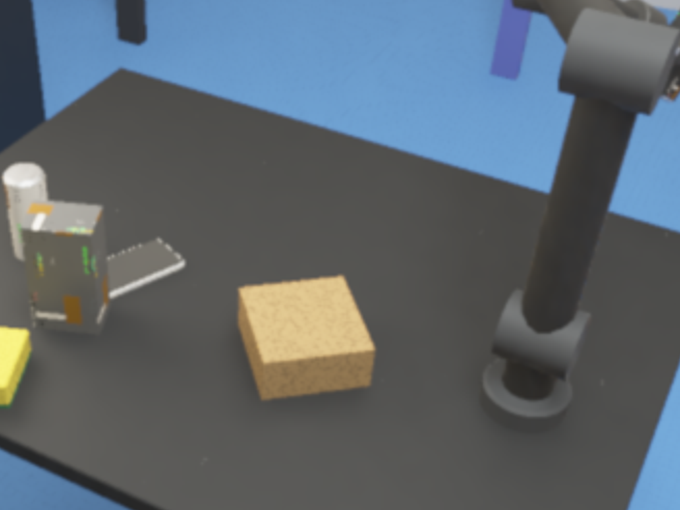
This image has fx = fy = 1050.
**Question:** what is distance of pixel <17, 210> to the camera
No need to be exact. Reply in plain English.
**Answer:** It's about 1.4 meters away.

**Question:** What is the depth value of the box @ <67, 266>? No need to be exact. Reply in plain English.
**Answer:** 1.3 meters.

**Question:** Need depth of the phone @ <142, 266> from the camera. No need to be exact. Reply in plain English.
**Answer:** The phone @ <142, 266> sits about 1.4 meters away.

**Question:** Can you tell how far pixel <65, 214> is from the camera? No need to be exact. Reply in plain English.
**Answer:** About 1.3 meters from the camera.

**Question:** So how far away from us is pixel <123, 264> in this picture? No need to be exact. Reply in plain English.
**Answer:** 1.4 meters, roughly.

